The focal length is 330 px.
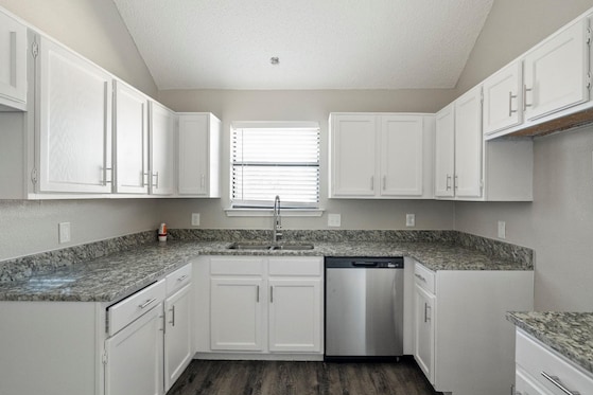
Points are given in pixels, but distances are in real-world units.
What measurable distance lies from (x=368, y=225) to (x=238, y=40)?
2.14 m

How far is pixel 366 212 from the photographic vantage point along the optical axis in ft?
11.0

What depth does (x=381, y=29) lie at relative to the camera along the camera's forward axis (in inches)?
109

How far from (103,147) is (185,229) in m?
1.54

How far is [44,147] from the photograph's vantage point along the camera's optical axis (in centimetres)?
155

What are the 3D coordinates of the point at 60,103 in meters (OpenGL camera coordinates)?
(-1.17, 0.47, -1.66)

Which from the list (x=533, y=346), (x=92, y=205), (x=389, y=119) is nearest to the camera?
(x=533, y=346)

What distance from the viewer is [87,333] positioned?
1.54m

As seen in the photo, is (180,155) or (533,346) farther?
(180,155)

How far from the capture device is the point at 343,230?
3359 millimetres

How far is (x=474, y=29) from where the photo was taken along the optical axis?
2.75m

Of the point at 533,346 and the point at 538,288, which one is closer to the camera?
the point at 533,346

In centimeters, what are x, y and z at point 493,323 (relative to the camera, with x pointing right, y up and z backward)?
(130, -83, -213)

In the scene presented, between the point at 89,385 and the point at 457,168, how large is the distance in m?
2.67

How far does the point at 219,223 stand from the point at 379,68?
223 centimetres

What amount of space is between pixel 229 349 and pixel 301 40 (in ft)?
8.93

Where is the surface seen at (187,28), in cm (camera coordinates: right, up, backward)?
(-94, 146, -282)

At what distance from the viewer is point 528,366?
1224 millimetres

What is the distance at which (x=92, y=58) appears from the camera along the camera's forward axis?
240 centimetres

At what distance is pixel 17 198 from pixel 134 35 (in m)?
1.98

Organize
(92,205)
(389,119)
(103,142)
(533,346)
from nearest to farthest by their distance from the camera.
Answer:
(533,346) < (103,142) < (92,205) < (389,119)

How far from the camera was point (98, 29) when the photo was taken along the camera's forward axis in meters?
2.47

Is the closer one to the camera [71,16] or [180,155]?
[71,16]
